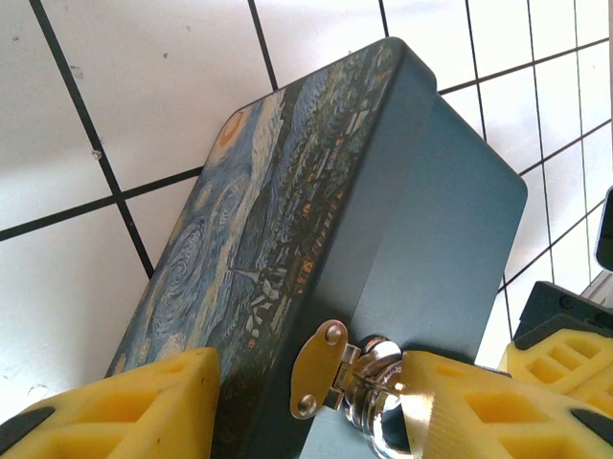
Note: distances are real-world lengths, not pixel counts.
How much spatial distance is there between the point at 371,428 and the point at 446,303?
4.3 cm

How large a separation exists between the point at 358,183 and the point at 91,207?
0.136m

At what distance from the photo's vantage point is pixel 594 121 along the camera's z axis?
465mm

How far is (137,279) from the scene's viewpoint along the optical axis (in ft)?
0.603

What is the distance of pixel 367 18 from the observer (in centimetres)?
24.8

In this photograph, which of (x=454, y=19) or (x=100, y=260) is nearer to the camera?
(x=100, y=260)

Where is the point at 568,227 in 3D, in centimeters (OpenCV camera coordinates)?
(31.7, -0.6, 45.2)

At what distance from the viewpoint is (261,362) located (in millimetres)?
85

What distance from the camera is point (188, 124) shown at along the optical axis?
19.0 centimetres

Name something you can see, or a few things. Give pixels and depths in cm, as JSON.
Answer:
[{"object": "brass hasp", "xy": [321, 367], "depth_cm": 8.6}, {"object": "blue painting-print box", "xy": [288, 220], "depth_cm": 10.2}]

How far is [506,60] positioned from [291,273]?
0.358 metres

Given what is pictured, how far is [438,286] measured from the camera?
11.2cm

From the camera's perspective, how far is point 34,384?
0.537ft

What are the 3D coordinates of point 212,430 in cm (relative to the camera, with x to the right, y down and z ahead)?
(-2.2, 4.7, 8.9)

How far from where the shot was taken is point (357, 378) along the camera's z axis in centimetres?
9.4

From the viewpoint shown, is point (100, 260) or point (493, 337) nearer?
point (100, 260)

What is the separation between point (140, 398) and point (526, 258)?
42.3 cm

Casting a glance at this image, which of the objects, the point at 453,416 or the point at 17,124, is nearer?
the point at 453,416
